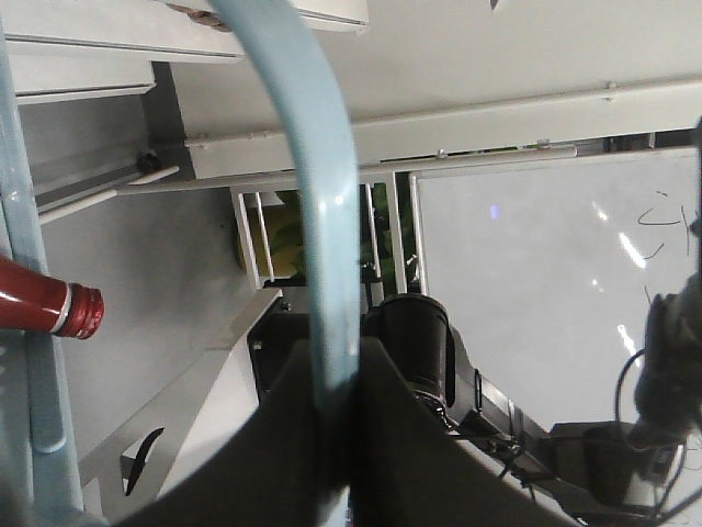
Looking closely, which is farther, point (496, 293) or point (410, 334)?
point (496, 293)

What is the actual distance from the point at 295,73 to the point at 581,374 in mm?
1251

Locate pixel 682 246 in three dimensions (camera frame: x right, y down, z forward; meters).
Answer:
(0.649, 0.019, 1.030)

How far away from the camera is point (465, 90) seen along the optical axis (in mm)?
1133

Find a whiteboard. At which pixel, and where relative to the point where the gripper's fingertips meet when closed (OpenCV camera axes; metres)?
[528, 295], offset (0.398, 0.095, 1.024)

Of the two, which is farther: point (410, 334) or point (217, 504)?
point (410, 334)

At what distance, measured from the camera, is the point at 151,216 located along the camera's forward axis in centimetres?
151.6

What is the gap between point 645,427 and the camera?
439 mm

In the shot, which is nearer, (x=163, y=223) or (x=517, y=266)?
(x=517, y=266)

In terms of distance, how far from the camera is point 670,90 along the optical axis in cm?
103.4

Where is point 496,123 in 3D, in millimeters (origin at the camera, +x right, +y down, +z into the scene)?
(328, -236, 1134)

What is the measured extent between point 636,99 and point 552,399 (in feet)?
2.124

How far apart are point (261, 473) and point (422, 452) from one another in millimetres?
22

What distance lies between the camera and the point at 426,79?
114.7 centimetres

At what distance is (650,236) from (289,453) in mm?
1139

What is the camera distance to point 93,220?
1293 millimetres

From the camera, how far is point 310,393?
0.089 metres

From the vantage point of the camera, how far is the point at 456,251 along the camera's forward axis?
45.76 inches
